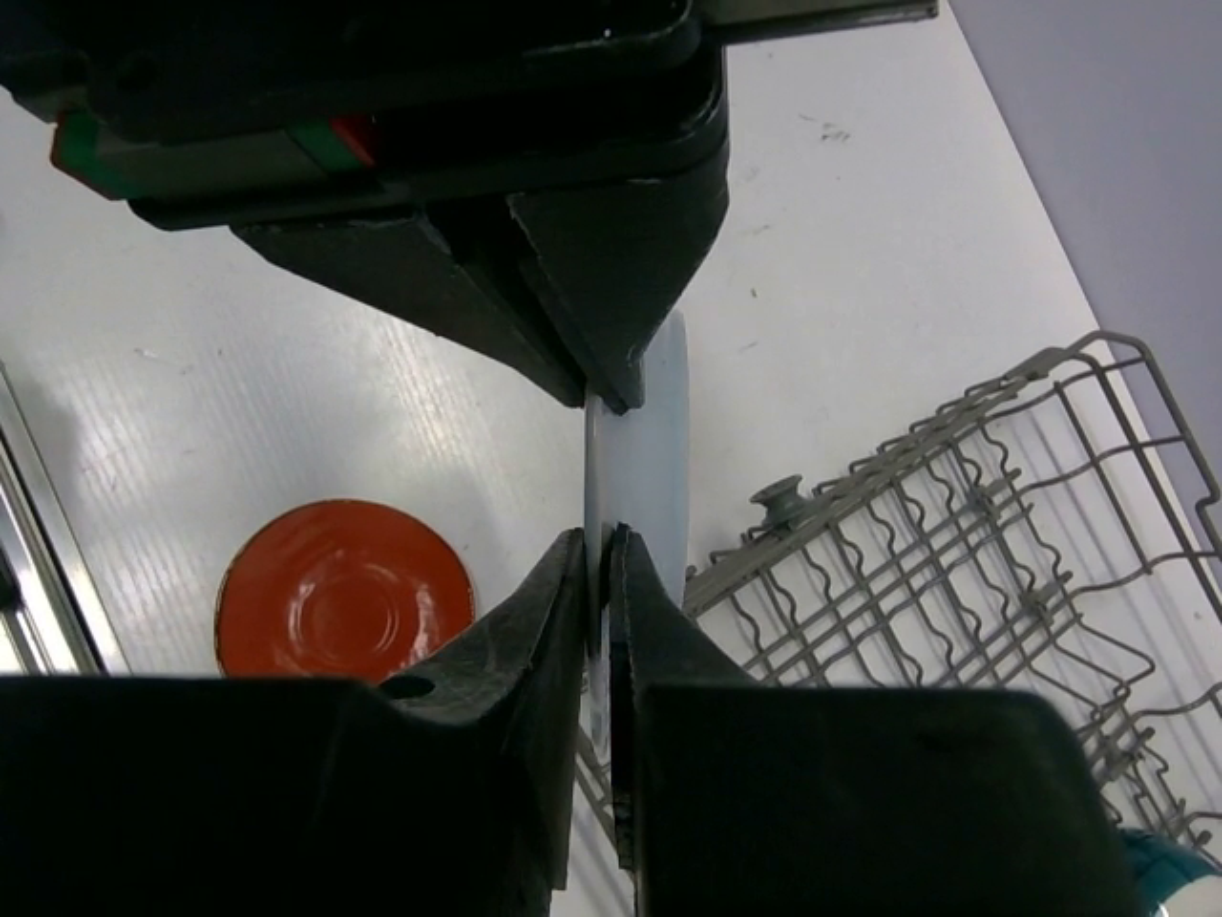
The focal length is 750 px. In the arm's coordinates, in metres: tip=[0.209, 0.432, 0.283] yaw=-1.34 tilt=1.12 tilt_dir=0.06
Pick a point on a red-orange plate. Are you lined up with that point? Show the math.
Red-orange plate: at (346, 587)
Where the gripper would land if lowered straight down: (598, 547)
Gap right in the image ≈ -0.055 m
Gap up in the image ≈ 0.001 m
Image right, in the arm's axes = (cos(yaw), sin(yaw)) = (cos(-1.34), sin(-1.34)) = (0.229, -0.973)
Image up, in the arm's axes = (-sin(yaw), cos(yaw)) = (0.973, 0.229)
Move = gap right · image right + gap up · image up = -0.055 · (0.229, -0.973) + 0.001 · (0.973, 0.229) = (-0.012, 0.054) m
Goal = tip + move = (0.209, 0.432) + (-0.012, 0.054) = (0.197, 0.486) m
Length of the move = √((-0.012)² + 0.054²) = 0.055 m
Lined up (within 0.02 m)? 0.055 ≥ 0.02, so no
